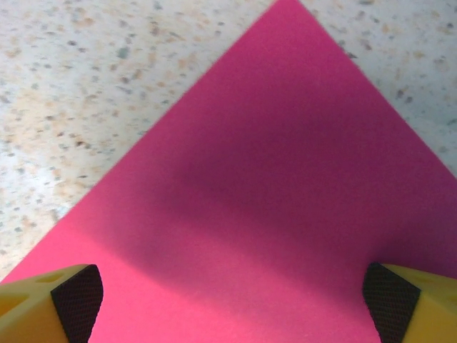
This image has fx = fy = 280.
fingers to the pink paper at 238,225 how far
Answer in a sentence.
The separation between the fingertips and the pink paper at 238,225 measures 1.8 centimetres.
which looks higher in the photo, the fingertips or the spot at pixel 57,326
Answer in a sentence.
The fingertips are higher in the photo.
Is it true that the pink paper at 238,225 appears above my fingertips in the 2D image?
Yes.
